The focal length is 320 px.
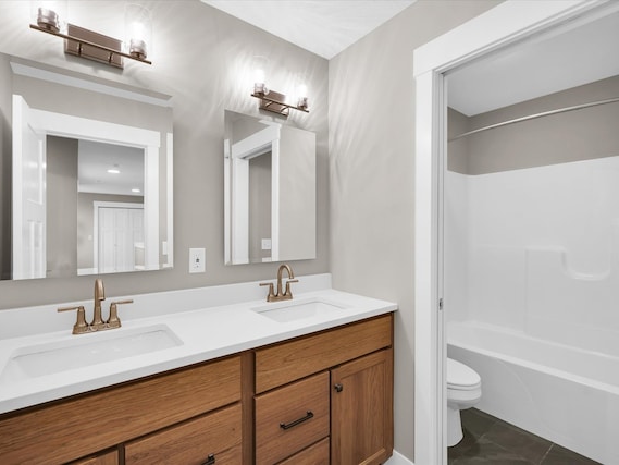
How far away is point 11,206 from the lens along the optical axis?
1.21 m

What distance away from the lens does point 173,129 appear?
156 cm

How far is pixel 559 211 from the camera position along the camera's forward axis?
2294mm

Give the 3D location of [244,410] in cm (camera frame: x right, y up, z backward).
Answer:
(-23, -64, -116)

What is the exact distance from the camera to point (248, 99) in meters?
1.81

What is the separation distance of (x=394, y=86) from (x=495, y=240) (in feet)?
5.53

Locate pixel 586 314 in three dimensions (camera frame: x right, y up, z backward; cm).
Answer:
(194, -57, -214)

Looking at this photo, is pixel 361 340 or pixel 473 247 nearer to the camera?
pixel 361 340

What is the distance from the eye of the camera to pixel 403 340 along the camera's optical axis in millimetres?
1646

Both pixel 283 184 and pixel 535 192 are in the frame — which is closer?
pixel 283 184

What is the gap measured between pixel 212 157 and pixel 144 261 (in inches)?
24.2

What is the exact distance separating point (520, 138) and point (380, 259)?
1704 mm

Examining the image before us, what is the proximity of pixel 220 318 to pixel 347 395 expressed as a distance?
681 millimetres

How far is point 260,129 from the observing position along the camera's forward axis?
71.5 inches

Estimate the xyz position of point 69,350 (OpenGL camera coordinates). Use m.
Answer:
(-0.86, -0.42, -1.18)

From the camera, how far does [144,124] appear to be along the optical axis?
4.84ft

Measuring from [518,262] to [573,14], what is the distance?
1.91m

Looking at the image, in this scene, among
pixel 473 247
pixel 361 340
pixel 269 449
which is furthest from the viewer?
pixel 473 247

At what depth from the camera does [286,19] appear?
1752 millimetres

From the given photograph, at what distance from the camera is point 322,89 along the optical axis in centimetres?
212

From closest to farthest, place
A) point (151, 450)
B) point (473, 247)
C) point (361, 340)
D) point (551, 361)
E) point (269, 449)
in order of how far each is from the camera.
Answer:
point (151, 450) < point (269, 449) < point (361, 340) < point (551, 361) < point (473, 247)

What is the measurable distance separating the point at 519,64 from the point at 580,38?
1.05 feet

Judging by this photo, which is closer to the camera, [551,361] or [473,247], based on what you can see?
[551,361]
